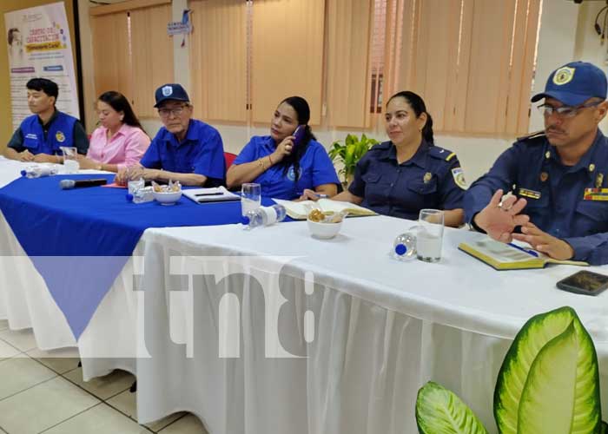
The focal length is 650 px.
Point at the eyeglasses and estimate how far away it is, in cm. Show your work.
Location: (565, 109)
Edge pixels: (539, 111), (602, 101)
Size in the image = sqrt((602 - 539)**2 + (111 - 101)**2) = 64 px
Real size ~ 17.8 cm
Distance from the camera = focal length * real size / size in the image = 650 * 17.8 / 64 = 180.8 cm
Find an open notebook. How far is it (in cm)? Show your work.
Location: (510, 255)
Edge pixels: (458, 246), (588, 264)
Size in the image = sqrt((588 - 458)**2 + (264 - 246)**2) = 131 px
Real size ~ 33.7 cm
Distance from the camera = focal length * real size / size in the image = 650 * 33.7 / 131 = 167.2 cm
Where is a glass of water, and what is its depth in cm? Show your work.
Location: (430, 235)
Edge pixels: (427, 261), (432, 209)
Size in the image = sqrt((432 - 427)**2 + (261 - 209)**2) = 52 px
Real size ~ 13.4 cm
Distance from the camera = focal length * real size / size in the image = 650 * 13.4 / 52 = 167.5 cm
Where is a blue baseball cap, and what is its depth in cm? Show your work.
Location: (575, 84)
Edge pixels: (532, 96), (605, 78)
Size in the image = sqrt((605 - 532)**2 + (96 - 78)**2) = 75 px
Real size ~ 20.8 cm
Distance from the camera = focal length * real size / size in the image = 650 * 20.8 / 75 = 180.3 cm
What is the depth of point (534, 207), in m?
2.022
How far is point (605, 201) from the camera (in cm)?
187.5
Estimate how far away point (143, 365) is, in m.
1.952
